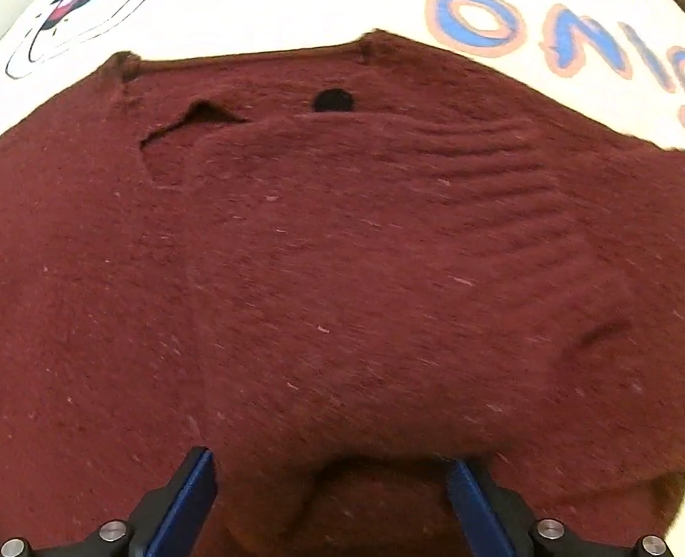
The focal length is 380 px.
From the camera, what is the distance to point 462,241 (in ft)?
0.43

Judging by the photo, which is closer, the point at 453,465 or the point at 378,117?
the point at 453,465

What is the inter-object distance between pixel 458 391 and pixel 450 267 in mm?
42

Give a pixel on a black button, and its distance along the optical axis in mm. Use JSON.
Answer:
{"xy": [334, 101], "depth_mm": 169}

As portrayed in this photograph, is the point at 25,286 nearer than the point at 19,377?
No

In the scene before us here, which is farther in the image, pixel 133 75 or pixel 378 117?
pixel 133 75

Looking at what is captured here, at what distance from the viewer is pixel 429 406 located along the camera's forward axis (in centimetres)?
10.3

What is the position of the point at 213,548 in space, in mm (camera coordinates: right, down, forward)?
(-50, 100, 113)

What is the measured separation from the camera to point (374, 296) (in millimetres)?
119

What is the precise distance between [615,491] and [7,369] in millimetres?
279

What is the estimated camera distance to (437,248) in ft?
0.42

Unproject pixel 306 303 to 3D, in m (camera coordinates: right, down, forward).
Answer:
(-0.011, 0.008, 0.119)

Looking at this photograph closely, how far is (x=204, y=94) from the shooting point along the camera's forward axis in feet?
0.59

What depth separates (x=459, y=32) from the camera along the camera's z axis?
20.5 cm

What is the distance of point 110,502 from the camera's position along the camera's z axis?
0.11m

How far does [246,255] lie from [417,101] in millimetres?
108

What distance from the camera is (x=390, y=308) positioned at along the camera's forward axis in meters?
0.12

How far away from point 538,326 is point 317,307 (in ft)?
0.25
